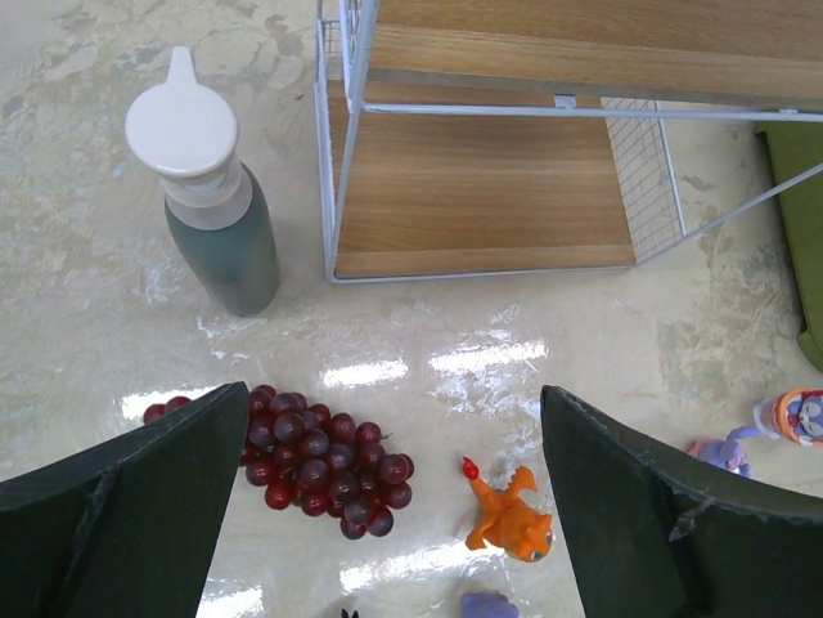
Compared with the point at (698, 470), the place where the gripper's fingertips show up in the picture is higher.
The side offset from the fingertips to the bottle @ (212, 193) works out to 3.9 inches left.
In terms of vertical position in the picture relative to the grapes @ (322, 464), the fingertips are further up.
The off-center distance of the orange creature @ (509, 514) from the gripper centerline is 3.1 inches right.
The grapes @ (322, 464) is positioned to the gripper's left.
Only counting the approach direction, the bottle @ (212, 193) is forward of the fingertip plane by 5.5 inches.
